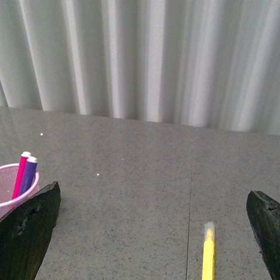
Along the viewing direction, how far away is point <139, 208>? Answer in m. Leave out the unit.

0.401

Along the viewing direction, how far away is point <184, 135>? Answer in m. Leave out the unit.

0.628

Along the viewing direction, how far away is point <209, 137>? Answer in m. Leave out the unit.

0.624

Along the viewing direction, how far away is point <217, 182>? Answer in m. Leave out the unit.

0.461

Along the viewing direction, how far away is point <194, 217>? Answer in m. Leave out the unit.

0.383

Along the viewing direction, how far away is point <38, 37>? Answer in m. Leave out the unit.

0.641

